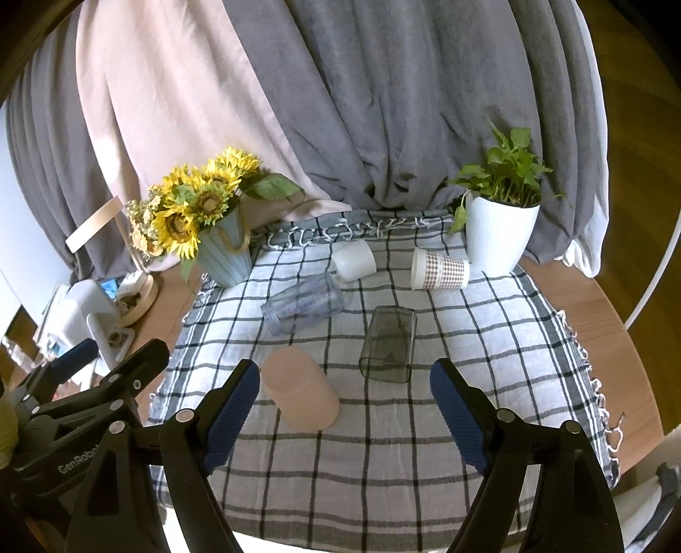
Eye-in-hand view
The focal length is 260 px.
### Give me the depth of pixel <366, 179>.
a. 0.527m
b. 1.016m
a.

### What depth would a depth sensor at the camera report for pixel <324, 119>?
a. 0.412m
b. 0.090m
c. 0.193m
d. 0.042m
a.

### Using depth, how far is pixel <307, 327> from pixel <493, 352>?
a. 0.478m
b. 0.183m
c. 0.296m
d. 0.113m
c.

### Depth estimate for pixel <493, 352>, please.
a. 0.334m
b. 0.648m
a.

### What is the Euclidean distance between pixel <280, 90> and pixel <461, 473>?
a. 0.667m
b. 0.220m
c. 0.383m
a.

